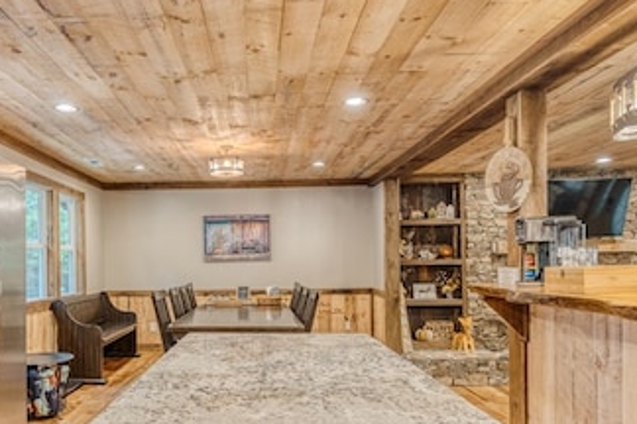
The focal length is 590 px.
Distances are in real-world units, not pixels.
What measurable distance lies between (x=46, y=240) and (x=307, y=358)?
205 inches

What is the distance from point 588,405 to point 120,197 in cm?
696

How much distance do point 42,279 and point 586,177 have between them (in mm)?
6576

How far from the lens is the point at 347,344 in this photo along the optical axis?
2.44 m

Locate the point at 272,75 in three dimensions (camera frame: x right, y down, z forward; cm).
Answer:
(-30, -81, 367)

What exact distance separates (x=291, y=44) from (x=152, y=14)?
77 cm

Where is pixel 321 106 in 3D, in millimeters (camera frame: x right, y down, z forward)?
(-7, -752, 4448)

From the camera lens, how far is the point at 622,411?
277 cm

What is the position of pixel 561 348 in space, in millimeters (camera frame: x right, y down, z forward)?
(1256, 733, 3269)

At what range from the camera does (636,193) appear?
7.88 metres

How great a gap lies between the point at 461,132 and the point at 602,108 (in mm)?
981

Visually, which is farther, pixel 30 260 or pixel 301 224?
pixel 301 224

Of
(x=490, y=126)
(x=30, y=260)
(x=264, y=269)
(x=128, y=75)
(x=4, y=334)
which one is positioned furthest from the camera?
(x=264, y=269)

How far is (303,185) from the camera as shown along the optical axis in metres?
8.54

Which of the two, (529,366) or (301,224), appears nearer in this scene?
(529,366)

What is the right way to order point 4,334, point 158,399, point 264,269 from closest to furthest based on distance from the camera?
point 158,399 → point 4,334 → point 264,269

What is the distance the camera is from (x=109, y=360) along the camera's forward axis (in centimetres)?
717

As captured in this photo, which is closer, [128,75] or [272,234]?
[128,75]

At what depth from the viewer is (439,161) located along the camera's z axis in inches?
269

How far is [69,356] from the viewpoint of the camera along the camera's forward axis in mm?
4758

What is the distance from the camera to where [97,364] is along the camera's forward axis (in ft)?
19.1

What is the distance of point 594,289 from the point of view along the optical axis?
2.83 meters

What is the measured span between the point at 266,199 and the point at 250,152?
7.96ft
